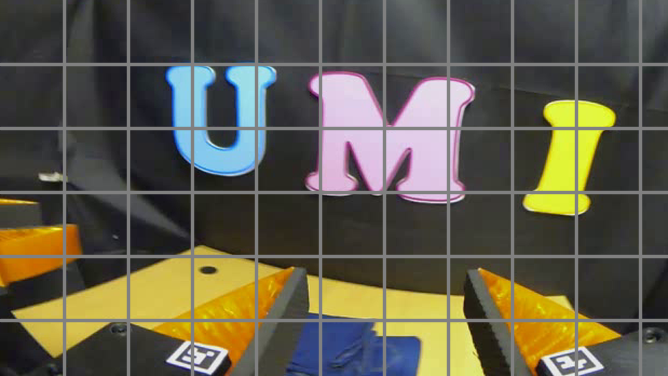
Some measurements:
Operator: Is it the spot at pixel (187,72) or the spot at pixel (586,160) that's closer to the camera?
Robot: Of the spot at pixel (187,72) and the spot at pixel (586,160), nearest the camera position is the spot at pixel (586,160).
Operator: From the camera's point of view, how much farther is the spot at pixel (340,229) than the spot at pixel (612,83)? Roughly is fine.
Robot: With the spot at pixel (612,83) set to zero depth, the spot at pixel (340,229) sits at 33 cm.
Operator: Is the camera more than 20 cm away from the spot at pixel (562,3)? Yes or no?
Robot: Yes.
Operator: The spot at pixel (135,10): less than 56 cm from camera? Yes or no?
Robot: No.
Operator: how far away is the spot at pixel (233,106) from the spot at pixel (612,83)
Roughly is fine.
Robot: The estimated distance from the spot at pixel (233,106) to the spot at pixel (612,83) is 90 cm.
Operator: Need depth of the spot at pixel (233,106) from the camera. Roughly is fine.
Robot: The depth of the spot at pixel (233,106) is 82 cm.
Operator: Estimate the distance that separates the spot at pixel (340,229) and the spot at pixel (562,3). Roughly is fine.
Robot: Going straight from the spot at pixel (340,229) to the spot at pixel (562,3) covers 80 cm.
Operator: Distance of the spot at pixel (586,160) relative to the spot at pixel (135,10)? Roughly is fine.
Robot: A straight line from the spot at pixel (135,10) to the spot at pixel (586,160) would be 131 cm long.
